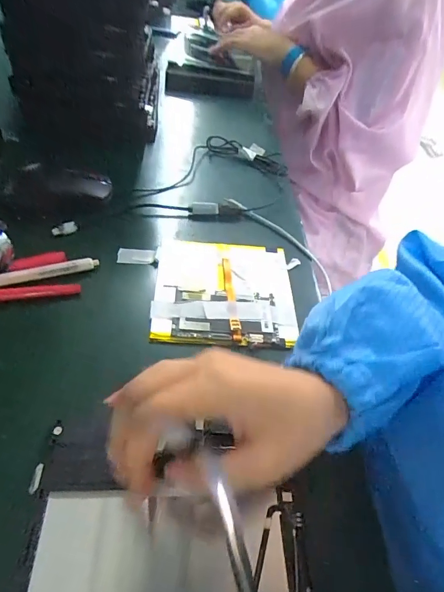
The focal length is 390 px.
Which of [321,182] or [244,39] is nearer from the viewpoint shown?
[244,39]

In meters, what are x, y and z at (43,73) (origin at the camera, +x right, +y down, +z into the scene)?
(-0.201, -0.250, 0.434)

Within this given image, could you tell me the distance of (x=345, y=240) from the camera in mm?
866

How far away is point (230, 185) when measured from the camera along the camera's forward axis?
48.3 cm

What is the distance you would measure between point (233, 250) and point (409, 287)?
19.5 centimetres

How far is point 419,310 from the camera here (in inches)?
9.12

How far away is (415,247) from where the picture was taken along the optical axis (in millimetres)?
337

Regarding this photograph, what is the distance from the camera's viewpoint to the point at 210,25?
901 millimetres

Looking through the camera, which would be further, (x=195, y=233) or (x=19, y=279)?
(x=195, y=233)

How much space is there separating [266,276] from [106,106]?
0.299m

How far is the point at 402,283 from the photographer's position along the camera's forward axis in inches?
9.79

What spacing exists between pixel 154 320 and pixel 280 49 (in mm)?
620

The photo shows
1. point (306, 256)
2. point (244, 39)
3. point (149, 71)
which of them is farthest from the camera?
point (244, 39)

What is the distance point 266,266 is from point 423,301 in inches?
7.12

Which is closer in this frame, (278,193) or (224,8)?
(278,193)

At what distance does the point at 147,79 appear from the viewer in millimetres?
558

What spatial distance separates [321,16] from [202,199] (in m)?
0.382

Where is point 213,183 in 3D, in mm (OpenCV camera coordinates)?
(-11, -140, 483)

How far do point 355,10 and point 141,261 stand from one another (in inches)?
21.08

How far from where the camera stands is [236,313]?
0.343m

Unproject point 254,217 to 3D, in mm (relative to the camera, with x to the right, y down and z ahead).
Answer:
(38, -91, 445)

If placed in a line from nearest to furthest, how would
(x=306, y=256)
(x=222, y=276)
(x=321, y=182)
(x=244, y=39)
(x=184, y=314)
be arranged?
1. (x=184, y=314)
2. (x=222, y=276)
3. (x=306, y=256)
4. (x=244, y=39)
5. (x=321, y=182)

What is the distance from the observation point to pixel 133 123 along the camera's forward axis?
0.506 metres
